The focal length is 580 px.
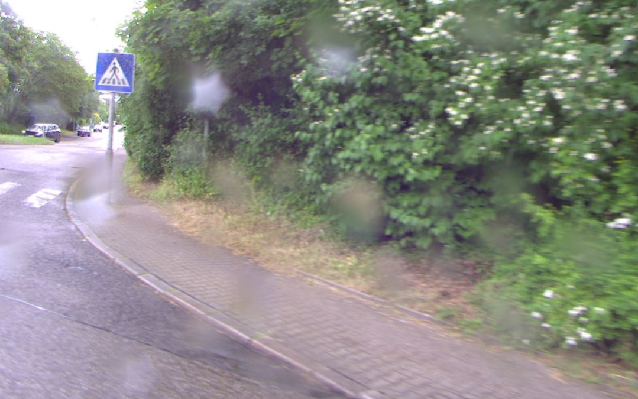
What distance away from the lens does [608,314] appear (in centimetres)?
462

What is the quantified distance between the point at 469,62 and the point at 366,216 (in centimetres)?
231

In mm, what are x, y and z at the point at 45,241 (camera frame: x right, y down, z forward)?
(-3786, 559, 7922)

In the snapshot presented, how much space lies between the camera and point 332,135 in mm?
7590

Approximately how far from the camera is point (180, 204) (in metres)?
12.1

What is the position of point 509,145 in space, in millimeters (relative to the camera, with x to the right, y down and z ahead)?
(1872, -513, 5826)

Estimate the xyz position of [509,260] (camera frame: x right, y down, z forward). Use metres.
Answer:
(1.99, 0.62, 6.26)

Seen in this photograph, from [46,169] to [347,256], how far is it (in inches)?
666

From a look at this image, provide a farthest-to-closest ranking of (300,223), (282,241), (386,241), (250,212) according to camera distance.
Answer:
(250,212) → (300,223) → (282,241) → (386,241)

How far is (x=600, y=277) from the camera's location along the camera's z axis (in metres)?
4.96

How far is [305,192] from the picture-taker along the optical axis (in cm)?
974

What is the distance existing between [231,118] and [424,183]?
6.21 meters

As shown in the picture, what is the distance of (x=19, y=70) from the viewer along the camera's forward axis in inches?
1999

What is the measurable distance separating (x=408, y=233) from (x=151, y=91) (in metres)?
8.91

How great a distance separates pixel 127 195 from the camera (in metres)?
14.3

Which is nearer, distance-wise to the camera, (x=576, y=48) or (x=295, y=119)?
(x=576, y=48)

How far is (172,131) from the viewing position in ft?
48.3

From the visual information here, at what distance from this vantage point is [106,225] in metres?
9.81

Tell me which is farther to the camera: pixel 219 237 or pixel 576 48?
pixel 219 237

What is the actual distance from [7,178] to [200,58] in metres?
8.34

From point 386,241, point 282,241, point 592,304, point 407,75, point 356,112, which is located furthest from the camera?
point 282,241

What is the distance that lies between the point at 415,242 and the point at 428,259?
0.28 m

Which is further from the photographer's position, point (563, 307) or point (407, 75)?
point (407, 75)
